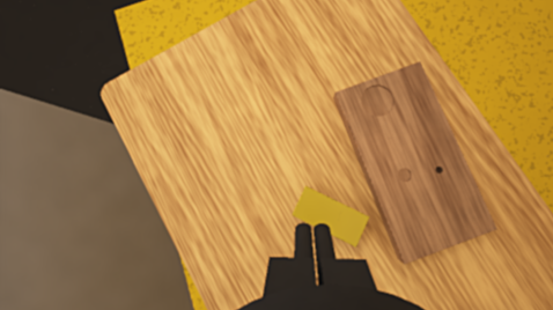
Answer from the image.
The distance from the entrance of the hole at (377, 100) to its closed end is 0.004 m.
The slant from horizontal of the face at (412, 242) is 0°.
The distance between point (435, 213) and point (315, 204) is 0.122 m.
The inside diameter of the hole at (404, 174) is 0.014 m.
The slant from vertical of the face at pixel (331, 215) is 90°.
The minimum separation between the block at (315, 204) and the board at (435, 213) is 0.017 m.
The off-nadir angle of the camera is 9°.
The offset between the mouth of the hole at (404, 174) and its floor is 0.004 m.
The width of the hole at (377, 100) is 0.035 m.
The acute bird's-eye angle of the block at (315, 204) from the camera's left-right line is 26°.
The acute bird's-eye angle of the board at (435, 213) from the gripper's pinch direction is 69°.
